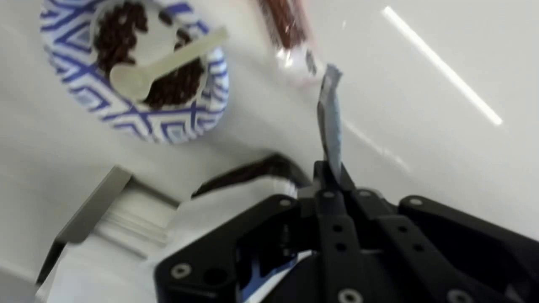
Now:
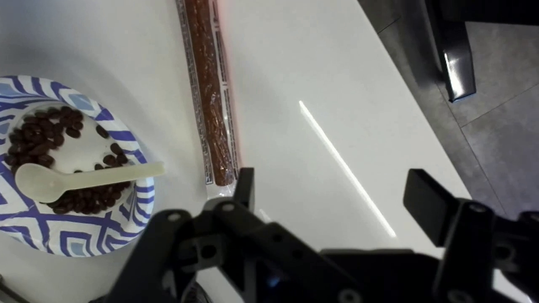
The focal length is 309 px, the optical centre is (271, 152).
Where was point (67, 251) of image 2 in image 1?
[169, 138]
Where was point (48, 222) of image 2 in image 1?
[148, 117]
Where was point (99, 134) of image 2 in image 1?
[163, 22]
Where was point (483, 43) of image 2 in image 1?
out of view
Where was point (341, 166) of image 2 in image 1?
out of view
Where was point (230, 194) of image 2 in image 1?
[301, 58]
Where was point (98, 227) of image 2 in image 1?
[189, 113]
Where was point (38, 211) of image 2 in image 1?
[137, 110]
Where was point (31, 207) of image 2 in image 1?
[131, 108]
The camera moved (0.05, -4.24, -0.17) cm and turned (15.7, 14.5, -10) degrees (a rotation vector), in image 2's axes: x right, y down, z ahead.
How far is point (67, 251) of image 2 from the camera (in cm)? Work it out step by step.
Match in image 1: (169, 138)
Lens distortion: small
With the camera's turn undone = (169, 138) rotated by (-15.7, -14.5, 10) degrees = (66, 200)
Parallax in y = 200 - 251 = -51 px
Pixels from centre = 200 - 152 = 48 px
Depth = (focal length × move down - pixels from centre × move ahead) / parallax = (309 × (-4.24) - 48 × (-0.17)) / (-51) = (-1310.16 - (-8.16)) / (-51) = -1302 / (-51) = 25.5 cm
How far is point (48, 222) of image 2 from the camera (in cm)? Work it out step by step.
Match in image 1: (148, 117)
Lens distortion: small
With the camera's turn undone = (148, 117) rotated by (-15.7, -14.5, 10) degrees = (47, 172)
Parallax in y = 172 - 222 = -50 px
Pixels from centre = 172 - 152 = 20 px
Depth = (focal length × move down - pixels from centre × move ahead) / parallax = (309 × (-4.24) - 20 × (-0.17)) / (-50) = (-1310.16 - (-3.4)) / (-50) = -1306.76 / (-50) = 26.1 cm
